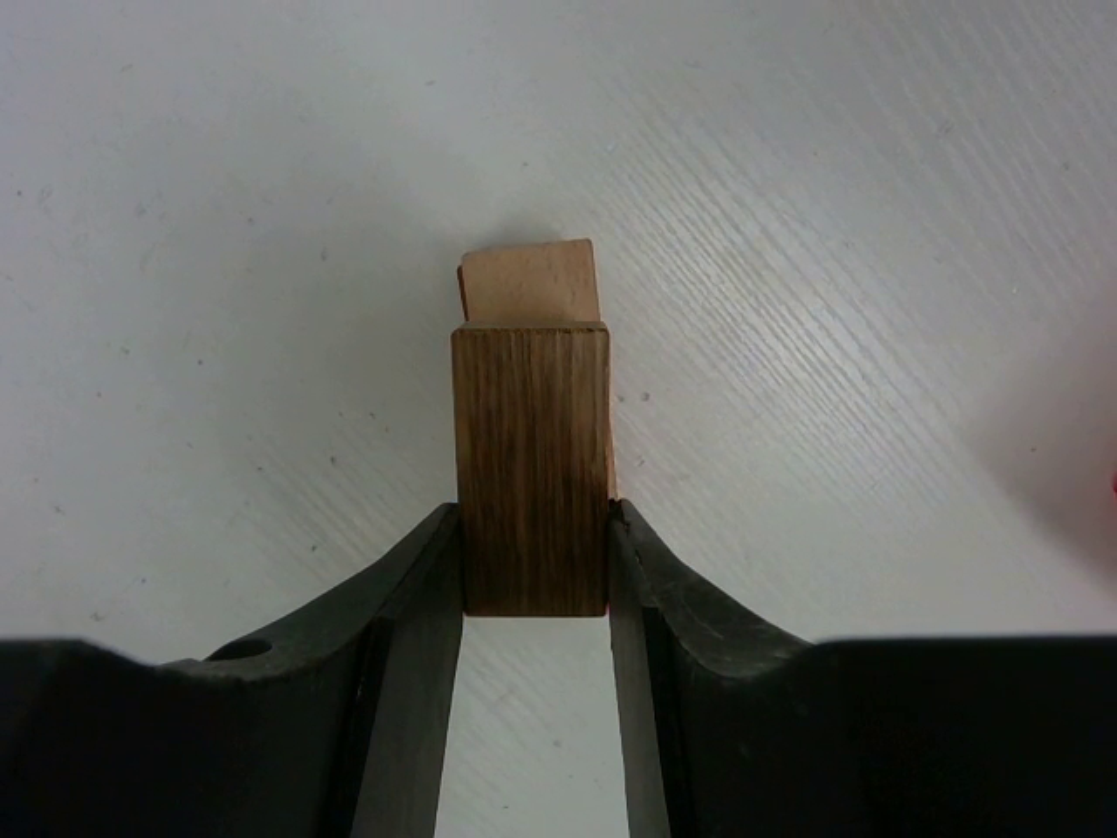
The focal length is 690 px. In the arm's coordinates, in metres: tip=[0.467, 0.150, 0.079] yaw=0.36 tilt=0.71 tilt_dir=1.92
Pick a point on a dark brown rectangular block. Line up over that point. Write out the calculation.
Dark brown rectangular block: at (529, 383)
Where the gripper would land: (537, 512)
Error right in the image ≈ -0.001 m
Error up in the image ≈ 0.029 m
Image right, in the arm's axes = (cos(yaw), sin(yaw)) = (cos(0.36), sin(0.36)) = (0.936, 0.352)
Image up, in the arm's axes = (-sin(yaw), cos(yaw)) = (-0.352, 0.936)
Move = error right · image right + error up · image up = -0.001 · (0.936, 0.352) + 0.029 · (-0.352, 0.936) = (-0.011, 0.027) m
Goal = tip + move = (0.467, 0.150) + (-0.011, 0.027) = (0.456, 0.177) m
Distance to move = √((-0.011)² + 0.027²) = 0.029 m
Already lined up (within 0.02 m)? 0.029 ≥ 0.02, so no
